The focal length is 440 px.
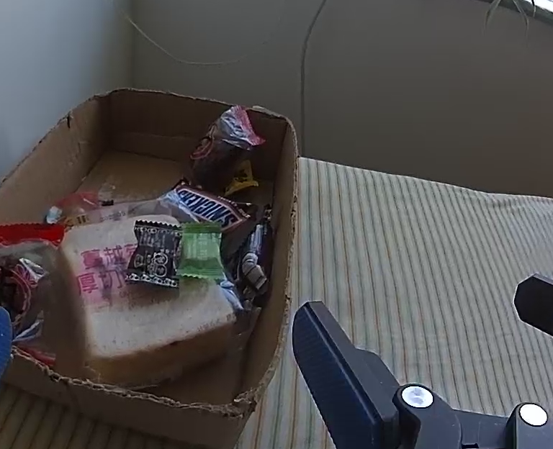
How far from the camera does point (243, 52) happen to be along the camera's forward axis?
68.5 centimetres

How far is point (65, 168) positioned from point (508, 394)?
363 millimetres

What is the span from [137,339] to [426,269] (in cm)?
23.7

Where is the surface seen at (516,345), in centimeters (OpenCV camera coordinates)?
(19.1, 9.3, 29.9)

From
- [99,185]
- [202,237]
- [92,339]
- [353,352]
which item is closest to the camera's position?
[353,352]

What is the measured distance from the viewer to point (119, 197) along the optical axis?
0.322 m

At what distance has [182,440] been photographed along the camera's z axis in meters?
0.184

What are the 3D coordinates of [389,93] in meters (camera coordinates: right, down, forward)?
(0.203, -0.215, 0.726)

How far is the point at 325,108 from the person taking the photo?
2.444 ft

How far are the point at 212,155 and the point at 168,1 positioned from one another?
44.3cm

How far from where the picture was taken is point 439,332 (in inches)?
11.67

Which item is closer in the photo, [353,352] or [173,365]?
[353,352]

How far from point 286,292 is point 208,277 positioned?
0.044m

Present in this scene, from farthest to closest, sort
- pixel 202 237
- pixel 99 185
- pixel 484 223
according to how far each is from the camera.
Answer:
pixel 484 223, pixel 99 185, pixel 202 237

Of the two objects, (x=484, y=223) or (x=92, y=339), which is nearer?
(x=92, y=339)

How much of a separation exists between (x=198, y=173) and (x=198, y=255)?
113 mm

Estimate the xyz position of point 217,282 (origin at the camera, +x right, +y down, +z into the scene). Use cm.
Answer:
(-3.0, 3.1, 23.3)

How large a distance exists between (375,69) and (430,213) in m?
0.387

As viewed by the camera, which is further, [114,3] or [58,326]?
[114,3]

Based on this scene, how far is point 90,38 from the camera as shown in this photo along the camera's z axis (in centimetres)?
48.0

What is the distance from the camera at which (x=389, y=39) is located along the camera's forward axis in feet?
2.200

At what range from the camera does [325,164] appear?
16.86 inches

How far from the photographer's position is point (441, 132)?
2.527ft
